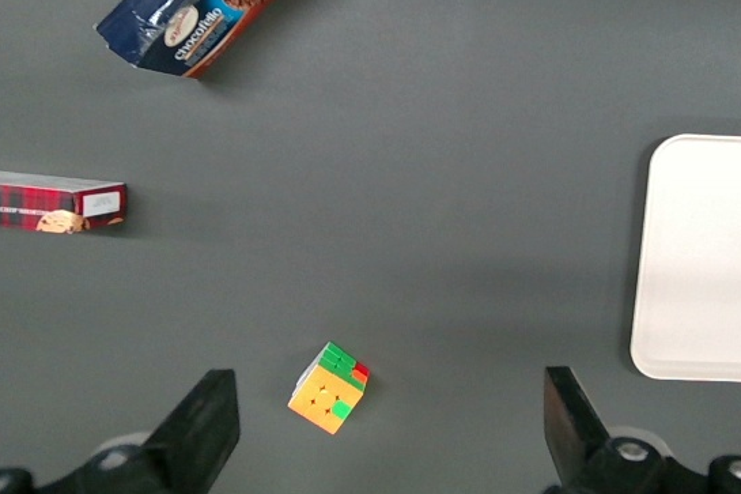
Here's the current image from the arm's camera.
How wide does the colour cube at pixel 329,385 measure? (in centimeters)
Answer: 5.9 centimeters or so.
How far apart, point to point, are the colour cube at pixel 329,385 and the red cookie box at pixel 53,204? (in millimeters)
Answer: 301 millimeters or so.
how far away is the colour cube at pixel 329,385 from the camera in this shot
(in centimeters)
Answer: Approximately 51.4 centimeters.
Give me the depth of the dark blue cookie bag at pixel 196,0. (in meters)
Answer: I'd estimate 0.423 meters.
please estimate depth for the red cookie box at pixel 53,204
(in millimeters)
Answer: Roughly 469 millimeters.
